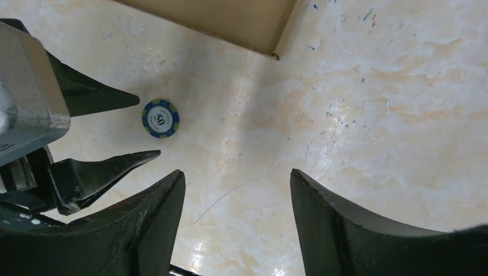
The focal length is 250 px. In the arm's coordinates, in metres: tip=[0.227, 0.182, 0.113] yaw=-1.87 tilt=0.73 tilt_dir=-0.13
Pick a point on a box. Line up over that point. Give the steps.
Box: pixel (251, 23)
Going straight down, the gripper lands at: (254, 144)
Error right in the image ≈ -0.003 m
Error up in the image ≈ 0.112 m
Image right, in the arm's axes = (cos(yaw), sin(yaw)) = (cos(-1.87), sin(-1.87)) = (-0.295, -0.956)
Image up, in the arm's axes = (-sin(yaw), cos(yaw)) = (0.956, -0.295)
Move = error right × image right + error up × image up = -0.003 × (-0.295, -0.956) + 0.112 × (0.956, -0.295) = (0.108, -0.030) m
Target = tip + move = (0.227, 0.182) + (0.108, -0.030) = (0.335, 0.152) m
Length of the move = √(0.108² + (-0.030)²) = 0.112 m
Already lined up (within 0.02 m)? 0.112 ≥ 0.02, so no
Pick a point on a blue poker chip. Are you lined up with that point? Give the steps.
Blue poker chip: pixel (160, 112)
Going straight down, the gripper lands at: (254, 144)
Error right in the image ≈ -0.096 m
Error up in the image ≈ 0.031 m
Image right, in the arm's axes = (cos(yaw), sin(yaw)) = (cos(-1.87), sin(-1.87)) = (-0.295, -0.956)
Image up, in the arm's axes = (-sin(yaw), cos(yaw)) = (0.956, -0.295)
Move = error right × image right + error up × image up = -0.096 × (-0.295, -0.956) + 0.031 × (0.956, -0.295) = (0.058, 0.083) m
Target = tip + move = (0.227, 0.182) + (0.058, 0.083) = (0.285, 0.265) m
Length of the move = √(0.058² + 0.083²) = 0.101 m
Lined up (within 0.02 m)? 0.101 ≥ 0.02, so no
